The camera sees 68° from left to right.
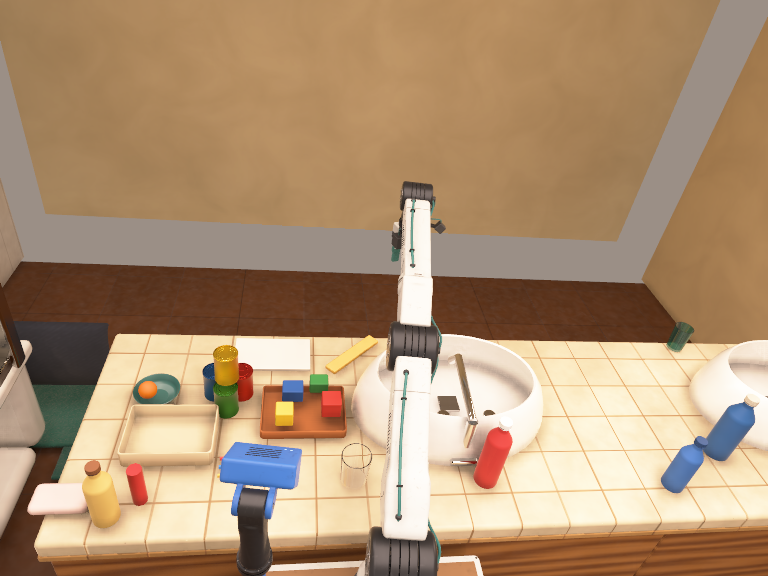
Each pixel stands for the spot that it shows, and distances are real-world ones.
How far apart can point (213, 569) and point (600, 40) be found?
3.503 m

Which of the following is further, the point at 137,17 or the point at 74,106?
the point at 74,106

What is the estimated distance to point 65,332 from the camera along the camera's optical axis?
87.56 inches

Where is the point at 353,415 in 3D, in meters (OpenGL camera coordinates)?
(-0.082, -0.343, -1.529)

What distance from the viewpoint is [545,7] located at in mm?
3324

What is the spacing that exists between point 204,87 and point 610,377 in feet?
9.204

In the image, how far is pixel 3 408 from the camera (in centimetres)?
204.2

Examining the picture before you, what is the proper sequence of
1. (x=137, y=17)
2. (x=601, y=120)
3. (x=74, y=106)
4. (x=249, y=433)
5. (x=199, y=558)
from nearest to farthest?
1. (x=199, y=558)
2. (x=249, y=433)
3. (x=137, y=17)
4. (x=74, y=106)
5. (x=601, y=120)

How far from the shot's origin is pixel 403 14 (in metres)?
3.260

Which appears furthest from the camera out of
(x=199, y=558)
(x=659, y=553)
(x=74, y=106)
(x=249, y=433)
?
(x=74, y=106)

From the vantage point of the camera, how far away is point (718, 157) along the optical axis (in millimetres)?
3320

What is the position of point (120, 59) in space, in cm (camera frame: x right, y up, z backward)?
(-150.0, 130.1, -323.5)

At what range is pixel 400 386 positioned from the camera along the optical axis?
1171 millimetres

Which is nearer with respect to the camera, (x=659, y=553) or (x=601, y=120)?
(x=659, y=553)

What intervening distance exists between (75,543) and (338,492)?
0.558m

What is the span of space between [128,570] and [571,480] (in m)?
1.089

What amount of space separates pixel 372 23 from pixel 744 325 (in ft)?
8.757

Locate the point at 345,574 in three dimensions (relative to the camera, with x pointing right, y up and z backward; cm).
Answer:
(-8.5, -63.5, -125.9)

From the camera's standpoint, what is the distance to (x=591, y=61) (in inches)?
139.63

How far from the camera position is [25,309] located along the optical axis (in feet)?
9.849

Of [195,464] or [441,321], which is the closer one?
[195,464]

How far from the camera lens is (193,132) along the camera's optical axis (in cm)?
353.3

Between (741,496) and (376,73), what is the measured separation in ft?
9.396
